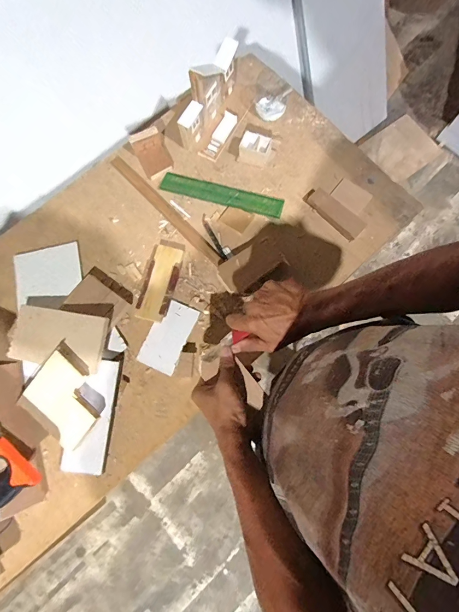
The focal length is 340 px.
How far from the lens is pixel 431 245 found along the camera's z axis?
5.318 feet

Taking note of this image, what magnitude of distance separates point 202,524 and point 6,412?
992 mm

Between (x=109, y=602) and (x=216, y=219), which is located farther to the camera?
(x=109, y=602)

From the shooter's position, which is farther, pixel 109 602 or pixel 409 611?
pixel 109 602

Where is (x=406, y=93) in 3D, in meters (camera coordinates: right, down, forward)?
(0.947, -1.133, 1.803)

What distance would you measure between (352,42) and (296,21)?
39.4 cm

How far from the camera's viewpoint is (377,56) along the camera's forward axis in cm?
155.3

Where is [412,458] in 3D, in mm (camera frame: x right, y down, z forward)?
(123, 102, 226)

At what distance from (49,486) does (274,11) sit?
1581mm

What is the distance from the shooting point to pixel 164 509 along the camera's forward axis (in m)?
1.283

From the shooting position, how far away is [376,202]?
699 millimetres

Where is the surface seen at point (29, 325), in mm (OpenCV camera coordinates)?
(-366, 35, 616)

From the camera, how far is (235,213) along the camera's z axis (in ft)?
2.251

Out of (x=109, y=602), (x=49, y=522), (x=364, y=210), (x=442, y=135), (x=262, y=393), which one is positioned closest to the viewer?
(x=262, y=393)

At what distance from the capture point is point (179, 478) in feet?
4.307

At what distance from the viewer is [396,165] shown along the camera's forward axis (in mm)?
1585

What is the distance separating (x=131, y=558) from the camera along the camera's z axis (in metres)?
1.232

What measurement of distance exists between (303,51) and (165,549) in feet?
6.421

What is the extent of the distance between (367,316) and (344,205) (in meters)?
0.323

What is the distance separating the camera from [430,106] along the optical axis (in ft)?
5.796

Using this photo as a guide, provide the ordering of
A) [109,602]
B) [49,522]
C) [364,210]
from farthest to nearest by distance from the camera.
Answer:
[109,602]
[364,210]
[49,522]

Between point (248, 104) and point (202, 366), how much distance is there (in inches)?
23.85

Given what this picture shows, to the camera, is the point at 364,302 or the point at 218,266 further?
the point at 218,266
